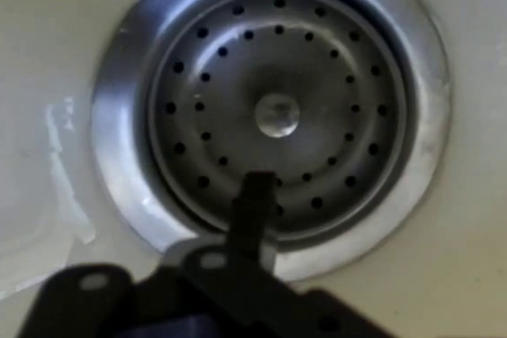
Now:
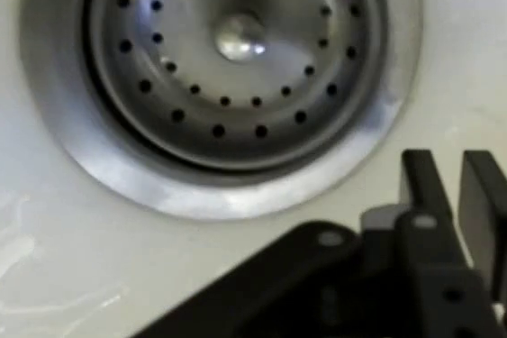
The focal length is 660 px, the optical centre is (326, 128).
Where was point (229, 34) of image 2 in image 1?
[267, 111]
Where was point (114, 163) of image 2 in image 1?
[151, 218]
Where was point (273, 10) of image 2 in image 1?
[309, 97]
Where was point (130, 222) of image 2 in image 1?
hidden
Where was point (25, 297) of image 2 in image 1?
out of view
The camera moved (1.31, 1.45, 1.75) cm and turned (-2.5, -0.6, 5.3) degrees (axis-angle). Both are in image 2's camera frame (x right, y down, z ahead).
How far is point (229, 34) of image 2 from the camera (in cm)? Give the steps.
Same point in image 1: (267, 111)
Lens distortion: small
With the camera's turn undone = (267, 111) rotated by (2.5, 0.6, -5.3) degrees = (271, 87)
Parallax in y = 87 - 34 = 53 px
Pixels from centre = 87 - 128 = -41 px
Depth = (focal length * move down - pixels from centre * move ahead) / parallax = (660 * 1.45 - (-41) * 1.75) / 53 = (957 - (-71.75)) / 53 = 1028.75 / 53 = 19.4 cm
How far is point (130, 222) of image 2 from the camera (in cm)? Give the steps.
Same point in image 1: hidden, so can't triangulate
Depth by eye: about 19.3 cm
